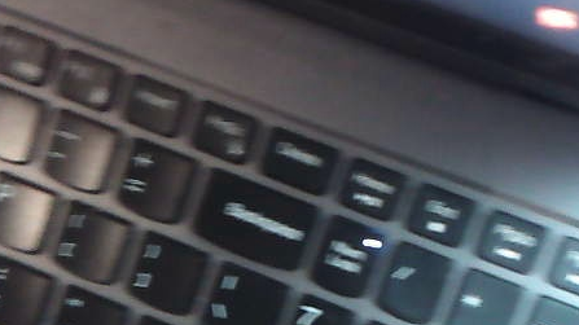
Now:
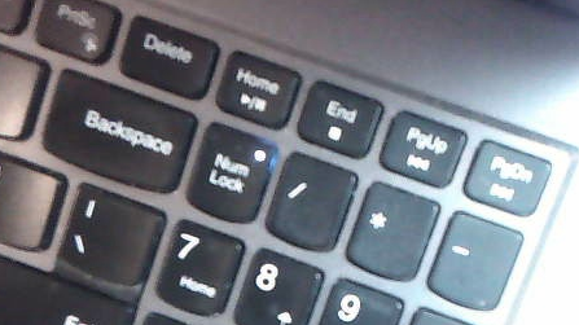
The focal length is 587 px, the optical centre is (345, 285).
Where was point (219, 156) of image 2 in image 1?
[339, 243]
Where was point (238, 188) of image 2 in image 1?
[356, 270]
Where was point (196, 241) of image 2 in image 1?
[318, 312]
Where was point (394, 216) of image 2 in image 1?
[487, 298]
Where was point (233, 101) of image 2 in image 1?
[351, 198]
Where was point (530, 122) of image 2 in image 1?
out of view
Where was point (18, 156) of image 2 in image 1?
[171, 236]
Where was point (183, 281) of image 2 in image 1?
out of view
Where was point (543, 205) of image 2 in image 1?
out of view
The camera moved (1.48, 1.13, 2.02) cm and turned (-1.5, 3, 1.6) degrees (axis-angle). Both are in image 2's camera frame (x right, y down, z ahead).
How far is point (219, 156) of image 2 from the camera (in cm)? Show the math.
Match in image 1: (339, 243)
Lens distortion: small
With the camera's turn undone = (339, 243) rotated by (1.5, -3, -1.6) degrees = (307, 228)
Parallax in x = 307 - 219 = 88 px
Pixels from centre = 307 - 345 = -38 px
Depth = (focal length * move right - pixels from centre * move ahead) / parallax = (587 * 1.48 - (-38) * 2.02) / 88 = (868.76 - (-76.76)) / 88 = 945.52 / 88 = 10.7 cm
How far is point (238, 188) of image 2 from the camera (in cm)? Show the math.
Match in image 1: (356, 270)
Lens distortion: small
With the camera's turn undone = (356, 270) rotated by (1.5, -3, -1.6) degrees = (325, 255)
Parallax in x = 325 - 238 = 87 px
Pixels from centre = 325 - 345 = -20 px
Depth = (focal length * move right - pixels from centre * move ahead) / parallax = (587 * 1.48 - (-20) * 2.02) / 87 = (868.76 - (-40.4)) / 87 = 909.16 / 87 = 10.5 cm
